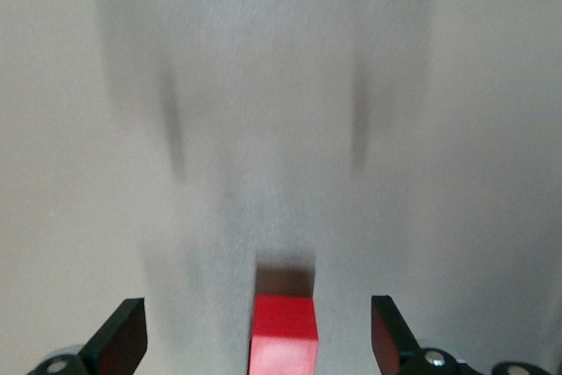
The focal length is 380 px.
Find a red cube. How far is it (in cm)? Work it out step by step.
Pixel: (284, 337)
Edge pixels: (251, 341), (317, 346)
Apparent span = sqrt((317 - 251)^2 + (346 - 341)^2) = 66 px
Real span ≈ 3.4 cm
Depth = focal length * real span / apparent span = 380 * 3.4 / 66 = 19.6 cm
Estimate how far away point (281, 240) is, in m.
0.22
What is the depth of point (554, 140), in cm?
20.4
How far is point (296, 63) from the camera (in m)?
0.19
